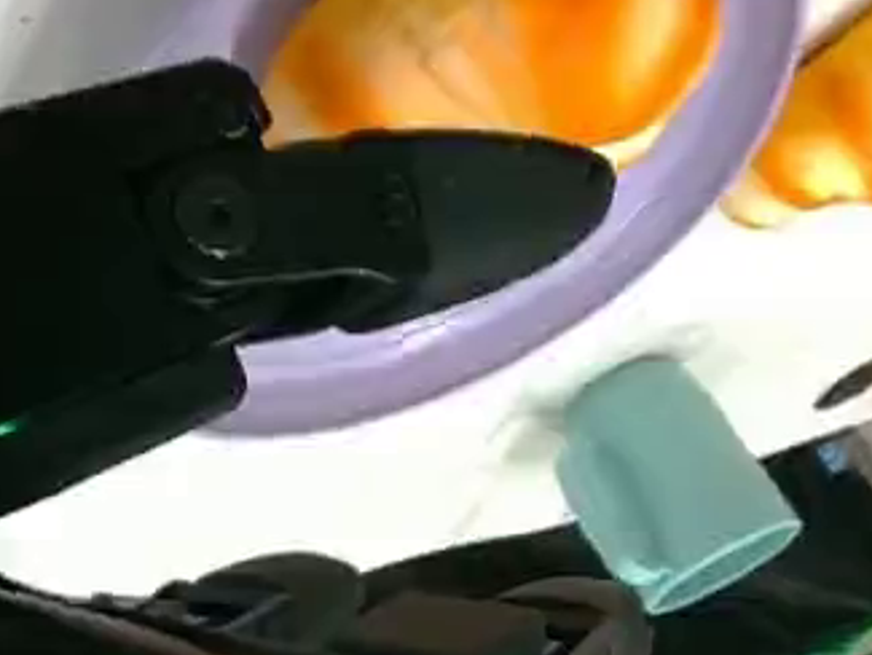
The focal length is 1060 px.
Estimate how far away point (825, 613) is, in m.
0.98
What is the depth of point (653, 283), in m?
0.41
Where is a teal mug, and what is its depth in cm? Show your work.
Pixel: (669, 495)
Endpoints: (591, 385), (731, 582)
Apparent size = √((731 - 591)² + (582 - 385)²) = 242 px
Physical size ≈ 10.8 cm
Distance = focal length · physical size / apparent size = 1060 · 10.8 / 242 = 47.3 cm
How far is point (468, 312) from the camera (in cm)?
33.7
